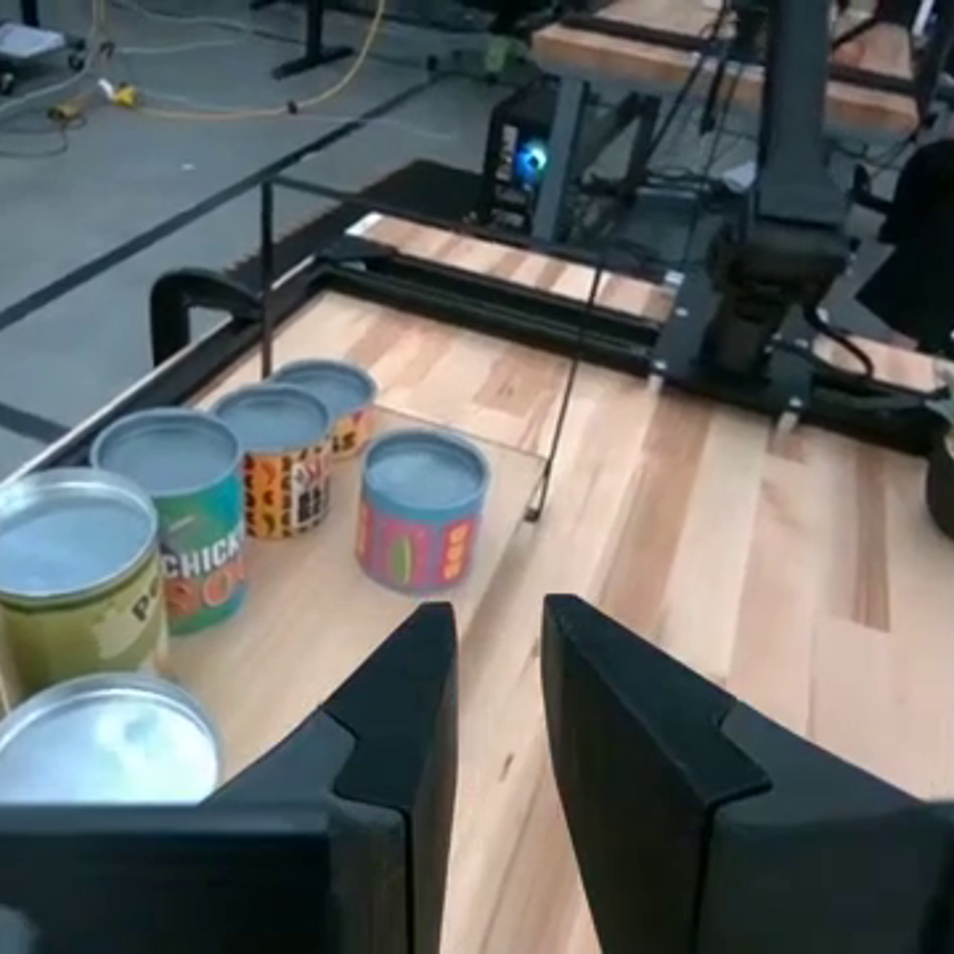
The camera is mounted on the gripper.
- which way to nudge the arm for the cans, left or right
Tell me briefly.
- Left, no doubt.
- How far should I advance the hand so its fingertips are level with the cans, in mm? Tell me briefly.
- Estimated 238 millimetres.
